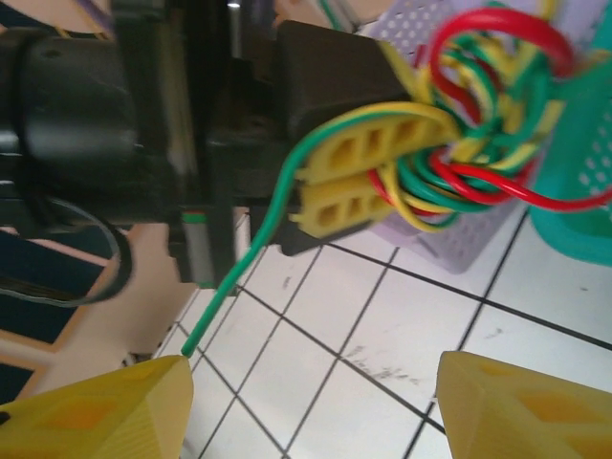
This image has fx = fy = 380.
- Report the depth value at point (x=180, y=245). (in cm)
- Depth: 11.8 cm.
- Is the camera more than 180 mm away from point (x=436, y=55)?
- Nope.
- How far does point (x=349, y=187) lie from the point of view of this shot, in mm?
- Somewhere near 120 mm.
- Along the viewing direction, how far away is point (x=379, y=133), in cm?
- It's 10.9 cm away.
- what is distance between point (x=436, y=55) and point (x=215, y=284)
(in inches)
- Best guess: 3.8 in.
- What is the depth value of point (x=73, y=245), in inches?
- Close to 21.7 in.
